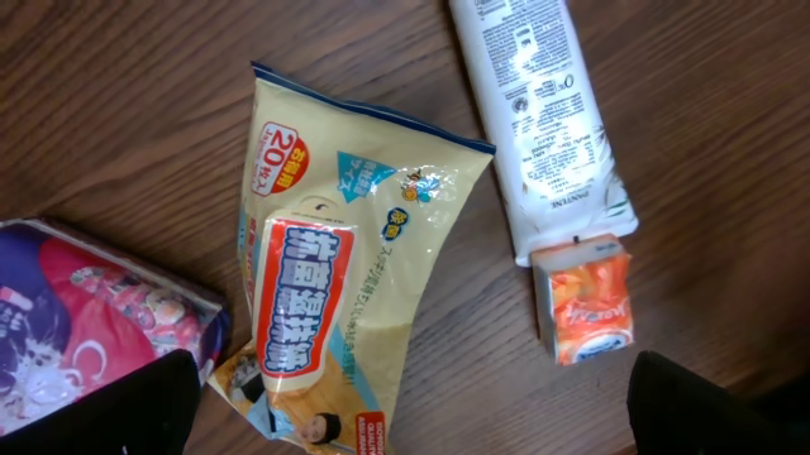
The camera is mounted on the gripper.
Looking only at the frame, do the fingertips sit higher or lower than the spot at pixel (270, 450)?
Higher
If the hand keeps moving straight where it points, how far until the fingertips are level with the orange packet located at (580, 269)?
13.0 cm
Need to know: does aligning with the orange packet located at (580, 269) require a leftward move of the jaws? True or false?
False
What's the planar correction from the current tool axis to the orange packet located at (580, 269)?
Right 10.0 cm, then down 5.2 cm
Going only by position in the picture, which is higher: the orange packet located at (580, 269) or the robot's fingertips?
The orange packet located at (580, 269)
